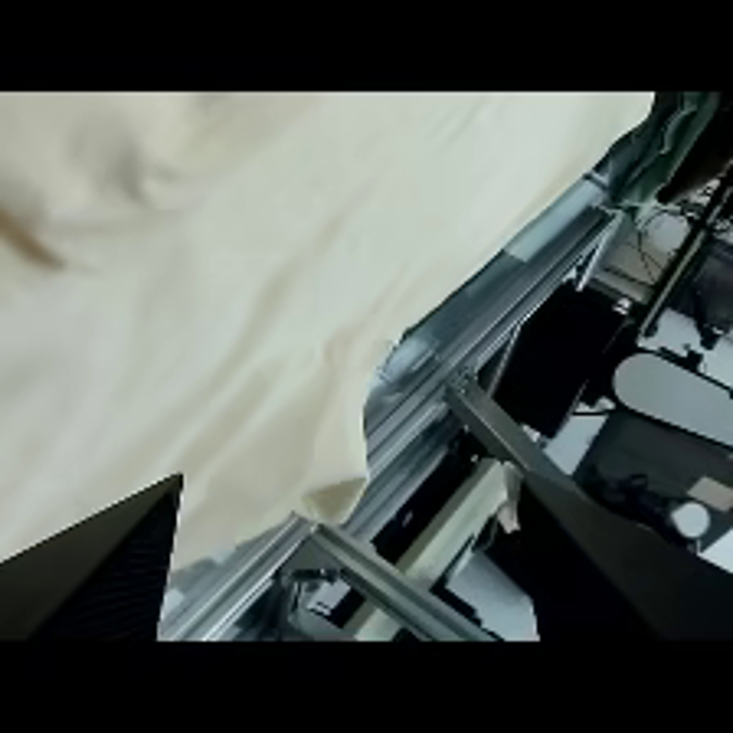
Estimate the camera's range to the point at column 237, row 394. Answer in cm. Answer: 32.9
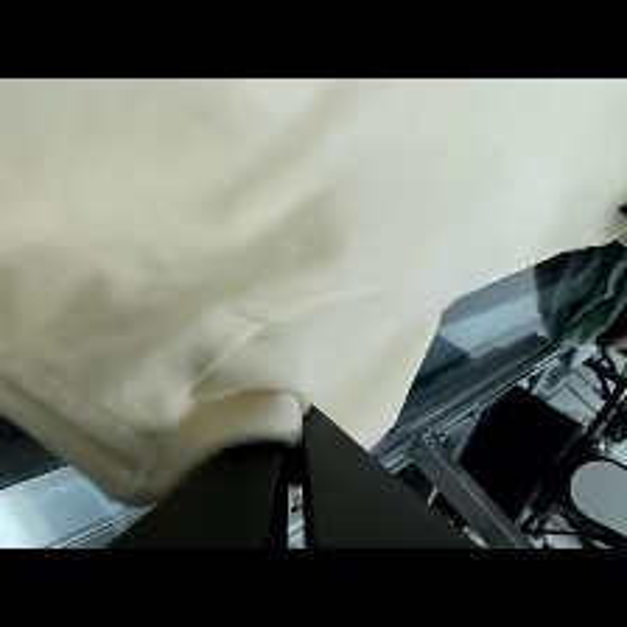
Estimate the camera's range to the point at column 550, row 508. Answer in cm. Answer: 60.2
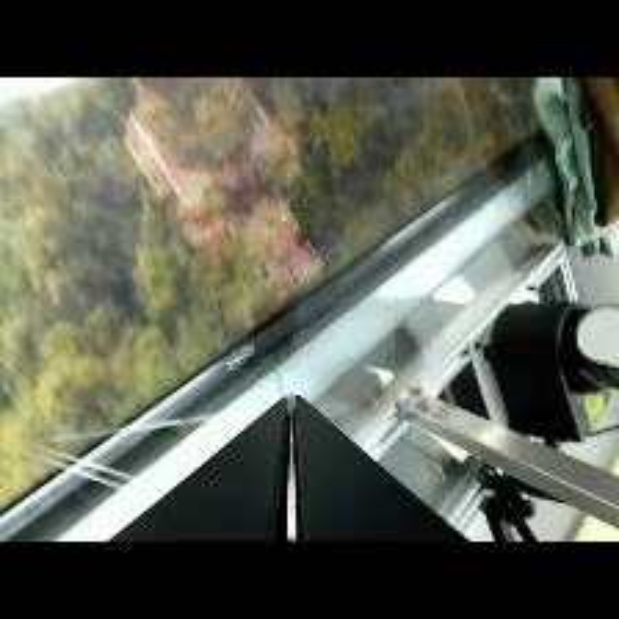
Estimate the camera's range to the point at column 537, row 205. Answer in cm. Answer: 80.1
